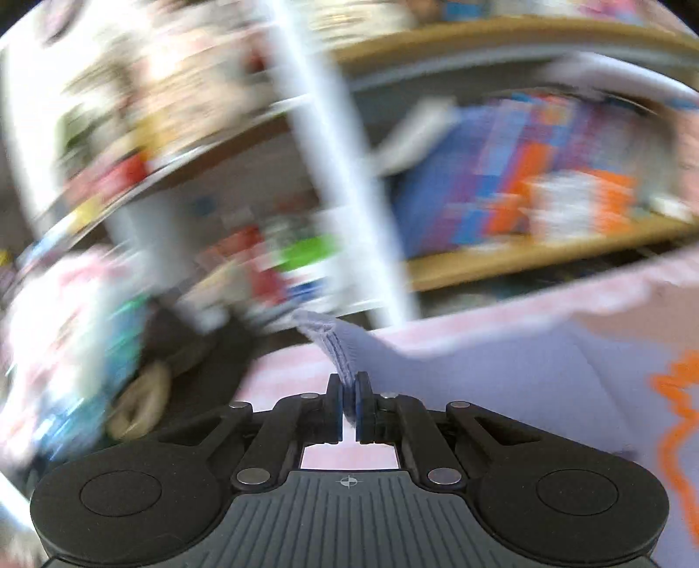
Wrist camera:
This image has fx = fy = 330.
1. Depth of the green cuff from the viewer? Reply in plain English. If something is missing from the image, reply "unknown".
unknown
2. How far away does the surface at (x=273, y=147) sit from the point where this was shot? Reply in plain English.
The surface at (x=273, y=147) sits about 580 mm away.
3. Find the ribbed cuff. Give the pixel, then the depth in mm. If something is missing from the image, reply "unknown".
(x=331, y=345), 176 mm
